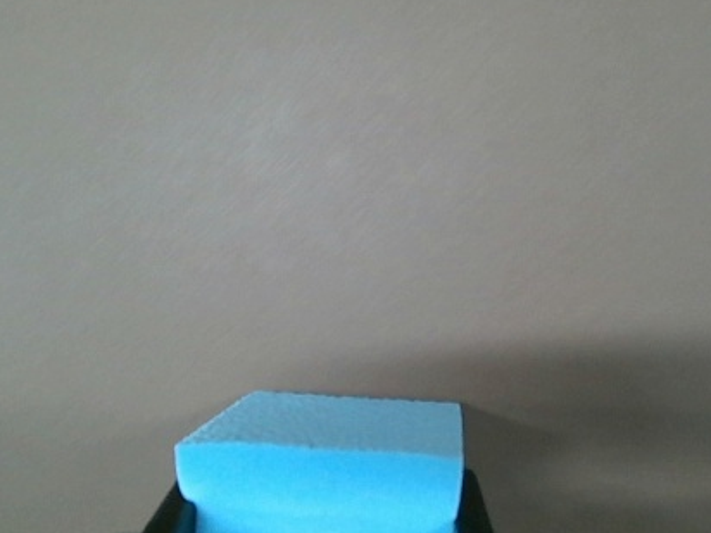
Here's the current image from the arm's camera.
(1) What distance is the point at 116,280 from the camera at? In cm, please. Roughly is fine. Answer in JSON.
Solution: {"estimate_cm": 20}
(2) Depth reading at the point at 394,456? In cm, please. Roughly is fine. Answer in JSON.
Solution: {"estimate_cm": 13}
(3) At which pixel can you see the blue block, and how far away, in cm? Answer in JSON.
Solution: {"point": [321, 507], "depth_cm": 13}
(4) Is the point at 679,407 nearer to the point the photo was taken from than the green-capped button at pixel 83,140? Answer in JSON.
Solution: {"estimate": null}
